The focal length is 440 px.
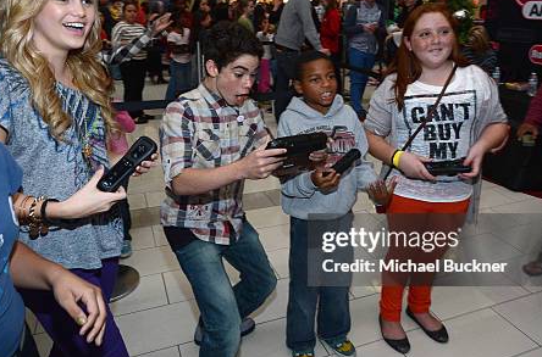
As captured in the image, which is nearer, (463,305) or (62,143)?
(62,143)

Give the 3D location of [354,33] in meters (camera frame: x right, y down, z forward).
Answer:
(1.24, -2.18, 6.66)

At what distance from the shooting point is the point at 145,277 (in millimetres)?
2841

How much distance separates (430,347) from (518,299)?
2.57ft

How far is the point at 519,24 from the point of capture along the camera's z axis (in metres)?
4.68

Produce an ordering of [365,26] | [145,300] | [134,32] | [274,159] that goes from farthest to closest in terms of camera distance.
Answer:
[365,26] → [134,32] → [145,300] → [274,159]

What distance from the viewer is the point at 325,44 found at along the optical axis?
6958 mm

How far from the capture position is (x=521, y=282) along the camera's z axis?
9.50 ft

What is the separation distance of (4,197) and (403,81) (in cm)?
164

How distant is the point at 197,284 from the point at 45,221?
0.61 metres

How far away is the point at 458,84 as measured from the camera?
1952 millimetres

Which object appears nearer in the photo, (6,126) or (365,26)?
(6,126)

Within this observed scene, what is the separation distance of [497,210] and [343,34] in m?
4.09

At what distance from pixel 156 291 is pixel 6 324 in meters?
1.75

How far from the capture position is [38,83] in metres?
1.16

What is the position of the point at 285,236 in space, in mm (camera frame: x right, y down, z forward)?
(102, 442, 3373)

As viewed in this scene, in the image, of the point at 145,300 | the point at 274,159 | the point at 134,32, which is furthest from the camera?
the point at 134,32

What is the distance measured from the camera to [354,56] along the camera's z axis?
6801mm

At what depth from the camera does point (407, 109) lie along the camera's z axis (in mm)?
1983

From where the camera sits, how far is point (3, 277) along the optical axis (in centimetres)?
100

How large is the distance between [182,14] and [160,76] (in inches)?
122

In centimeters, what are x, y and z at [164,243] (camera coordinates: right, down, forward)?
(-80, 48, 326)

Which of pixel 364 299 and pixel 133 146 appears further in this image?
pixel 364 299
